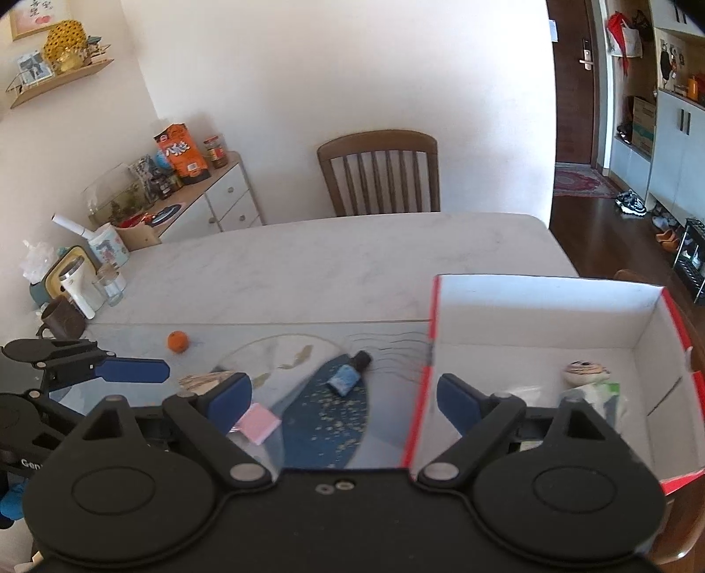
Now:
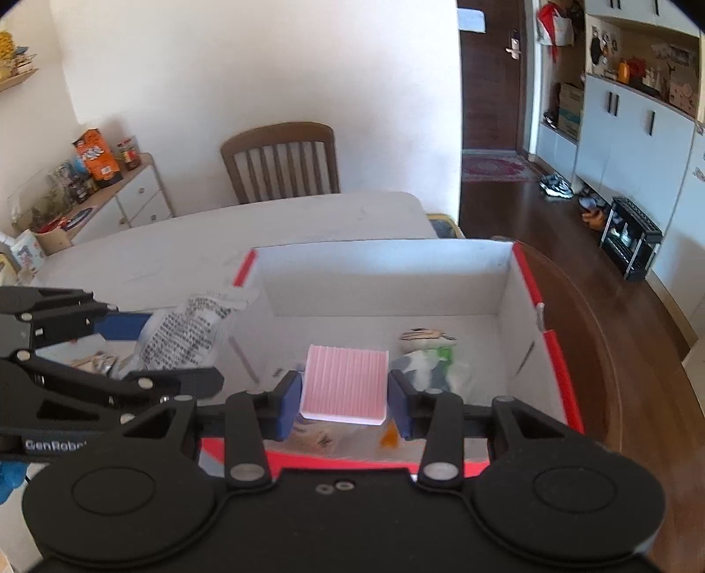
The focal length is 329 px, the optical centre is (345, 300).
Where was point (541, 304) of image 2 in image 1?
[690, 348]
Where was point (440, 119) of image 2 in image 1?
[536, 135]
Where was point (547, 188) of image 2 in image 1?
[623, 206]
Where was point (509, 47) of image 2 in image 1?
[582, 58]
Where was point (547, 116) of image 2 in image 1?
[620, 130]
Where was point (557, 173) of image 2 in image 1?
[632, 190]
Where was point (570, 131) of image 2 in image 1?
[644, 147]
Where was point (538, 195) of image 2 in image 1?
[614, 211]
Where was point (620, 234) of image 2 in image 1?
[691, 256]
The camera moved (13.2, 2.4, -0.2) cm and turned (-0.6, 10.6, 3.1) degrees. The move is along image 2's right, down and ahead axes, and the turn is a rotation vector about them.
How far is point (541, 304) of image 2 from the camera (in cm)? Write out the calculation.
Match in image 1: (690, 348)
Lens distortion: too large to triangulate
Depth by eye ≈ 23.5 cm
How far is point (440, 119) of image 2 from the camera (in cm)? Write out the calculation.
Match in image 1: (536, 135)
Lens distortion: too large to triangulate
Depth by eye ≈ 108.8 cm
